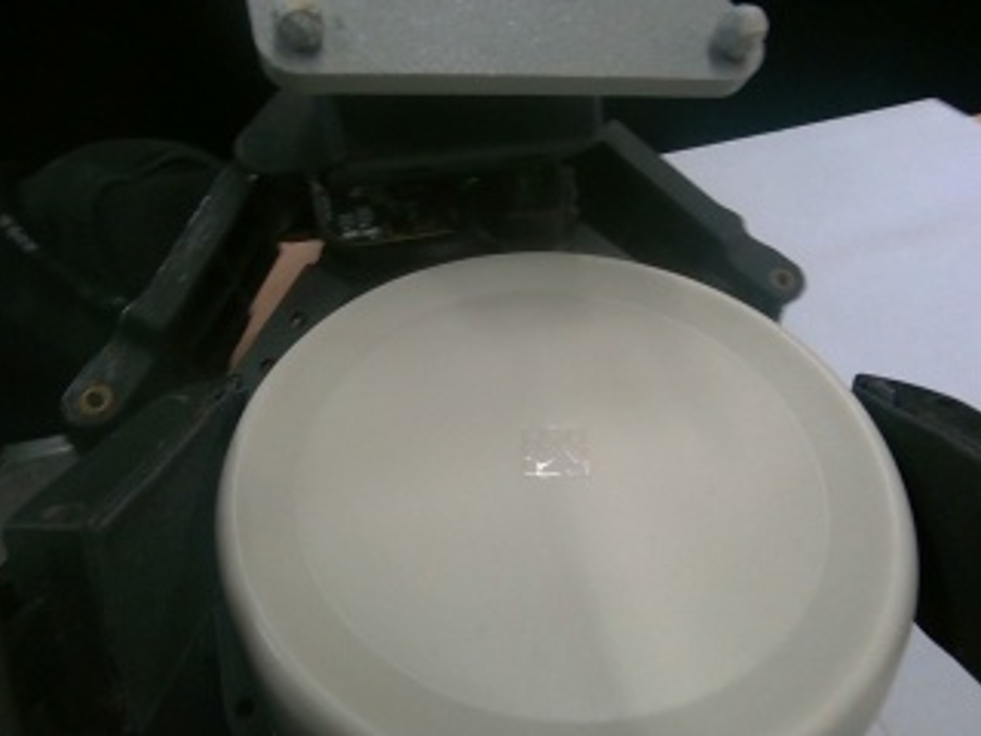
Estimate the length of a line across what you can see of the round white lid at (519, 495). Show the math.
True span ~ 7.4 cm
Endpoints: (222, 495), (902, 495)
Span in the image = 902 - 222 = 680 px
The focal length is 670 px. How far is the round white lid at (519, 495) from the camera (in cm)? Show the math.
Distance from the camera = focal length * true span / span in the image = 670 * 7.4 / 680 = 7.3 cm
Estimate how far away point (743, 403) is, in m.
0.081
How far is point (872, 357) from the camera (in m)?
0.320
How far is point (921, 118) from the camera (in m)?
0.476
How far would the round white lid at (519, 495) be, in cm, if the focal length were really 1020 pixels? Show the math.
Distance from the camera = focal length * true span / span in the image = 1020 * 7.4 / 680 = 11.1 cm
